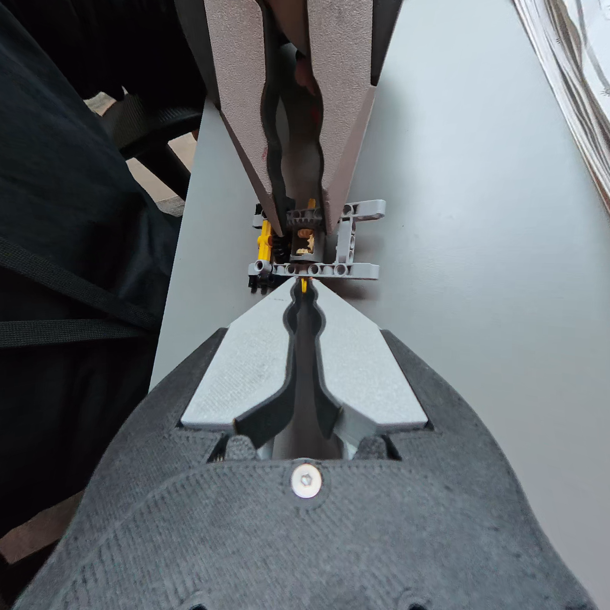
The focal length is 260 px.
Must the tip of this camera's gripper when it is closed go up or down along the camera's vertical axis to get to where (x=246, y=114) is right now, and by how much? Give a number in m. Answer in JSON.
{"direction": "up", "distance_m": 0.073}

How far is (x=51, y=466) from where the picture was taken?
0.189m

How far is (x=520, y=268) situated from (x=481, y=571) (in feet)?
0.398

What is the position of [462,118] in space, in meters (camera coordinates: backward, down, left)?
(-0.146, -0.106, -0.090)

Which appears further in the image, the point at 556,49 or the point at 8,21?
the point at 8,21

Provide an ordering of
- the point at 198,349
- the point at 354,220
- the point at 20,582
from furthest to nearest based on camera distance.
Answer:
the point at 20,582
the point at 354,220
the point at 198,349

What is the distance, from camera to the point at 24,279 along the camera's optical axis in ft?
0.553

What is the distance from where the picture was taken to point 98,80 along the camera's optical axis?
259 mm

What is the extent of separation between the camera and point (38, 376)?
17.1 centimetres

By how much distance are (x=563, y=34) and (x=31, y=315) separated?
13.84 inches

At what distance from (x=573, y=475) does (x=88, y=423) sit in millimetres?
295

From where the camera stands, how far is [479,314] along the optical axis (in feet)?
0.394

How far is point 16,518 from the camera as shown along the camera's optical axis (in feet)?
0.613

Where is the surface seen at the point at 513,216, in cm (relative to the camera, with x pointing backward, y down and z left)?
(-12.4, -4.3, -10.1)

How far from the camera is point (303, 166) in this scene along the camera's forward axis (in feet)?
0.603

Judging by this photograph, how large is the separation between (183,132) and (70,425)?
0.311 meters

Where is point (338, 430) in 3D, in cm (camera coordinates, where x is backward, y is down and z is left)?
(-7.2, 3.5, -0.9)

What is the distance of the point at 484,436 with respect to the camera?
6.2cm

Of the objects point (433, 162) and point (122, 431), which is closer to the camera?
point (122, 431)

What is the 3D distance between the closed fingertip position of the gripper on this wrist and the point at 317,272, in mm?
12

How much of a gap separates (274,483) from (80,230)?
0.242 meters

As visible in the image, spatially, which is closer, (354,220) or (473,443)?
(473,443)

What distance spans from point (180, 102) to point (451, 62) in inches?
10.90

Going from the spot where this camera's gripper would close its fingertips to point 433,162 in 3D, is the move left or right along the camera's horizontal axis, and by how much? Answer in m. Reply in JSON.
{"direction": "right", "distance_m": 0.074}

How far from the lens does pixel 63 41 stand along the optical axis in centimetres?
22.1

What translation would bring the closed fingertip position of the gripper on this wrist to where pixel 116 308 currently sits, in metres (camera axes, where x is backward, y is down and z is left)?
(-0.053, 0.017, 0.151)

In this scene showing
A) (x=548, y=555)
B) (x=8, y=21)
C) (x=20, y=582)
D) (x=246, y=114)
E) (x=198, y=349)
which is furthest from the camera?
(x=20, y=582)
